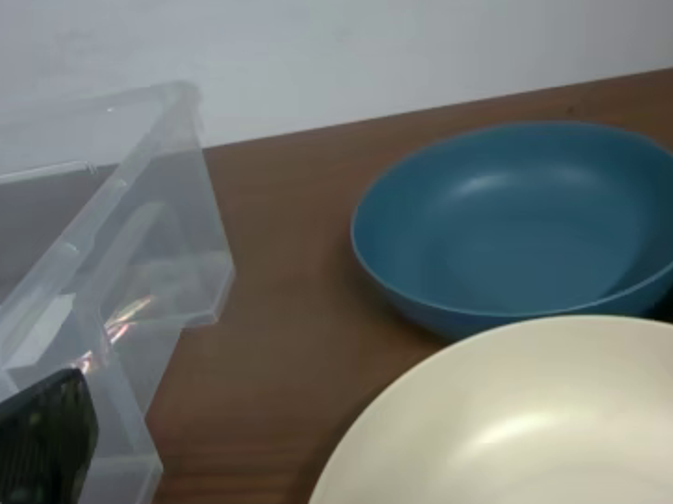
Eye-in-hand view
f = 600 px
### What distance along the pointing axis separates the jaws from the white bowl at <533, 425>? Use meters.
0.127 m.

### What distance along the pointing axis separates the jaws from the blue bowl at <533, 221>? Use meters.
0.293 m.

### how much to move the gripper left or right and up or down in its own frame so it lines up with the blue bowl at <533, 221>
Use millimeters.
101 mm right / 125 mm down.

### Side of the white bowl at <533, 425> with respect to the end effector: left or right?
Right.

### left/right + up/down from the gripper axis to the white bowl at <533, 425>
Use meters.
0.067 m right / 0.140 m down.

